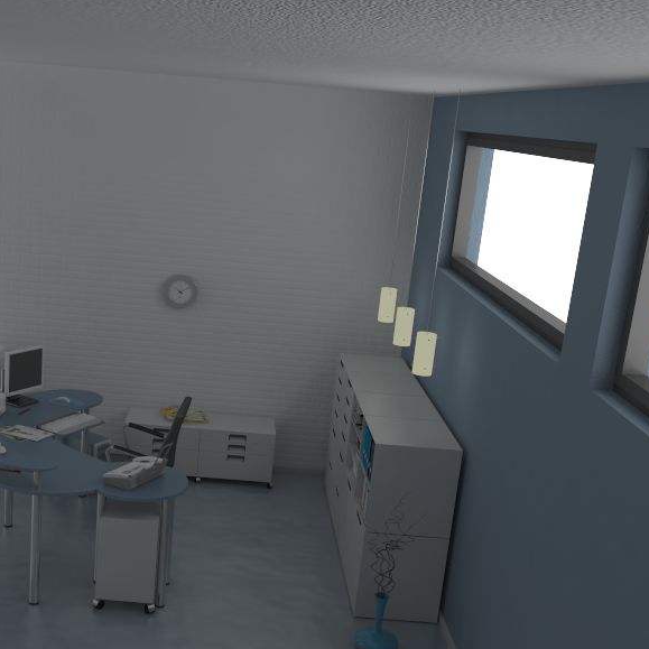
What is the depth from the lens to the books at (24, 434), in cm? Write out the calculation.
Opposite edges: (0, 431), (52, 433)
Real span parallel to the image plane: about 37.4 cm
Span in pixels = sqrt((52 - 0)^2 + (433 - 431)^2) = 52 px
Focal length: about 990 px
Distance = focal length * real span / span in pixels = 990 * 37.4 / 52 = 712.0 cm
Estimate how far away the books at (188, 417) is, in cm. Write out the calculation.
Opposite edges: (172, 416), (206, 416)
Real span parallel to the image plane: about 27.7 cm
Span in pixels = 206 - 172 = 34 px
Distance = focal length * real span / span in pixels = 990 * 27.7 / 34 = 806.6 cm
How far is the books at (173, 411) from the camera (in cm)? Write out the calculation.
Opposite edges: (159, 410), (205, 417)
Real span parallel to the image plane: about 38.7 cm
Span in pixels = sqrt((205 - 159)^2 + (417 - 410)^2) = 47 px
Distance = focal length * real span / span in pixels = 990 * 38.7 / 47 = 815.2 cm
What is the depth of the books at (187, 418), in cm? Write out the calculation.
Opposite edges: (167, 417), (205, 417)
Real span parallel to the image plane: about 32.2 cm
Span in pixels = 205 - 167 = 38 px
Distance = focal length * real span / span in pixels = 990 * 32.2 / 38 = 838.9 cm
